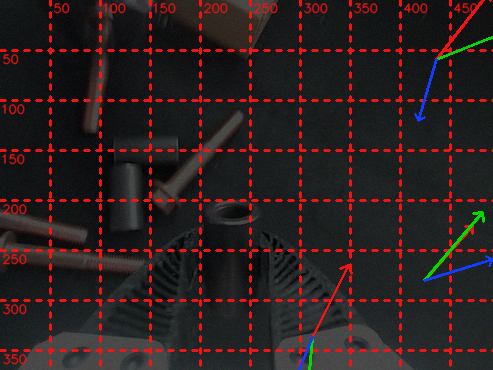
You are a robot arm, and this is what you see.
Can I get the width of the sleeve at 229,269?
1.9 cm
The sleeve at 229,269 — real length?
4.1 cm
